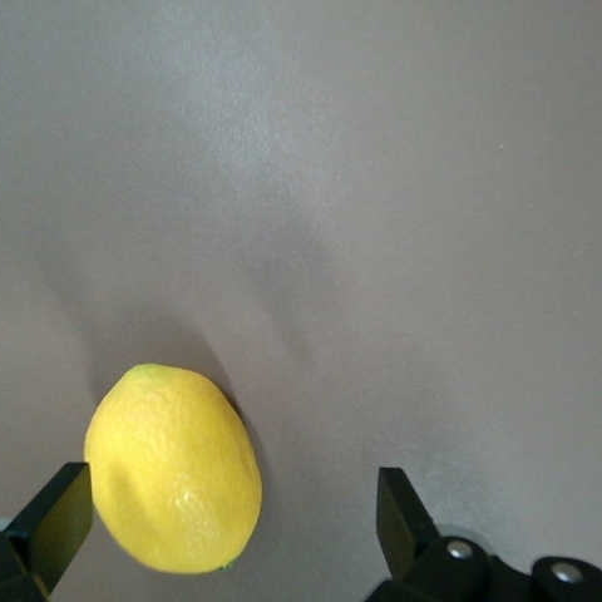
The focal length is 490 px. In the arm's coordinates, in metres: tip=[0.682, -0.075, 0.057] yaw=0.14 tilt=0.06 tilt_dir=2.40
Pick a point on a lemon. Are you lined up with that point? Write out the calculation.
Lemon: pixel (174, 468)
Going straight down, the gripper lands at: (241, 466)
Offset right in the image ~ -0.022 m
Offset up in the image ~ 0.006 m
Image right, in the arm's axes = (cos(yaw), sin(yaw)) = (cos(0.14), sin(0.14)) = (0.990, 0.140)
Image up, in the arm's axes = (-sin(yaw), cos(yaw)) = (-0.140, 0.990)
Move = offset right * image right + offset up * image up = -0.022 * (0.990, 0.140) + 0.006 * (-0.140, 0.990) = (-0.023, 0.003) m
Goal = tip + move = (0.682, -0.075) + (-0.023, 0.003) = (0.659, -0.072) m
Distance to move = sqrt((-0.023)**2 + 0.003**2) = 0.023 m
Lined up (within 0.02 m)? 0.023 >= 0.02, so no
